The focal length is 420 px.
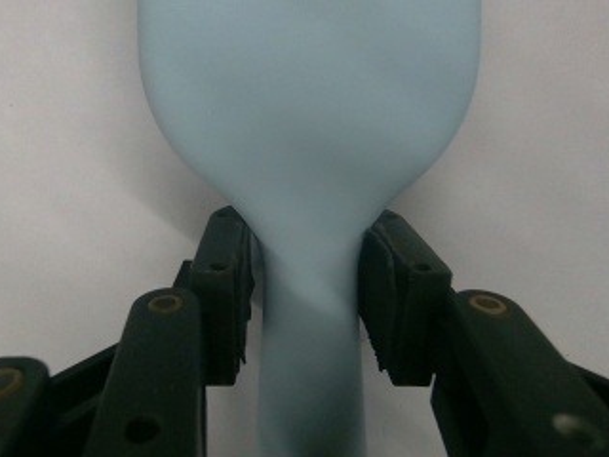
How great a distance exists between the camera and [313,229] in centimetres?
9.3

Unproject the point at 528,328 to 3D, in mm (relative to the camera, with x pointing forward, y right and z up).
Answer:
(69, 35, -16)

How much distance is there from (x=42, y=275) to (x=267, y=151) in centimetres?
7.5

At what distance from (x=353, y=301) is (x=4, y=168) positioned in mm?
102

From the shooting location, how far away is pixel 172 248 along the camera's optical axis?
113 millimetres

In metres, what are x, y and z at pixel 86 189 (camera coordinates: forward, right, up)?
(0.111, -0.061, 0.011)

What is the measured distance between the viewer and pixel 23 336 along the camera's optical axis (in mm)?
108

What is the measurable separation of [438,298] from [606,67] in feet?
0.327

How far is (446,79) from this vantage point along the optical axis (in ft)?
0.285

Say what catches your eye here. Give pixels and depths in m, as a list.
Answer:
- hairbrush (309, 115): 0.084 m

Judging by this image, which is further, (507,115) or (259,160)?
(507,115)

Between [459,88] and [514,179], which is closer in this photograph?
[459,88]

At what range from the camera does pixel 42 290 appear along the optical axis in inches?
4.28

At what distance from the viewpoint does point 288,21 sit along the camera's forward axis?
0.260 feet

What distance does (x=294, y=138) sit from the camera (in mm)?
85

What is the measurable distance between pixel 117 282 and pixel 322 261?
0.193ft

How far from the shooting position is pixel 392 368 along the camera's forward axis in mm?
81
